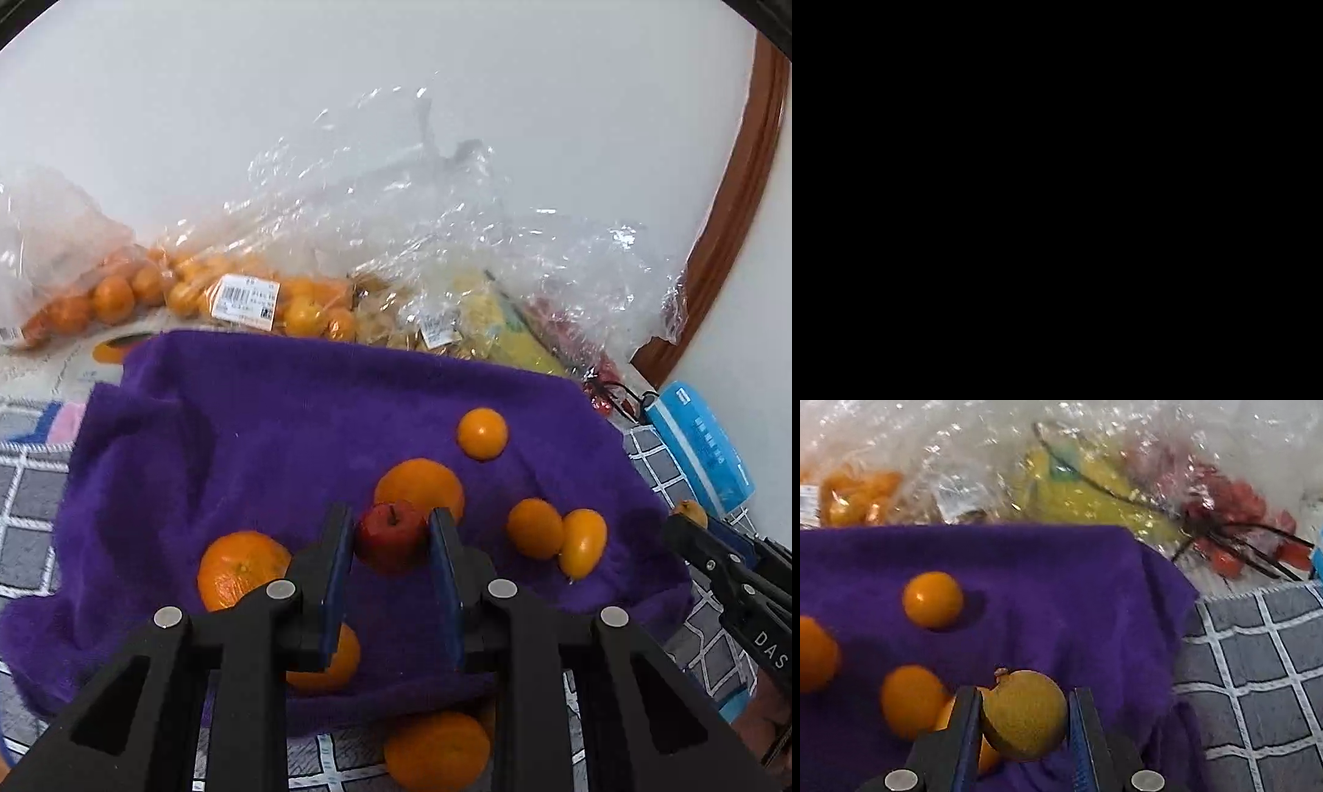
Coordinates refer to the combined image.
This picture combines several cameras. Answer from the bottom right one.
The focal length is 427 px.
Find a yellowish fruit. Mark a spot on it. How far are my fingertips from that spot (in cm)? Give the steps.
Where the fingertips would meet: pixel (1027, 709), depth: about 12.9 cm
Yellowish fruit: pixel (1025, 715), depth: about 11.0 cm
Ahead = object depth - fingertip depth = 11.0 - 12.9 = -1.9 cm
Right of the fingertips: about -0.1 cm
Down from the fingertips: about -0.4 cm
Total distance = sqrt(ahead^2 + right^2 + down^2) = sqrt((-1.9)^2 + (-0.1)^2 + (-0.4)^2) = 1.9 cm
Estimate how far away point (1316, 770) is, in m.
0.155
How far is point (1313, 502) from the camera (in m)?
0.350
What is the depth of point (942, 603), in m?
0.239
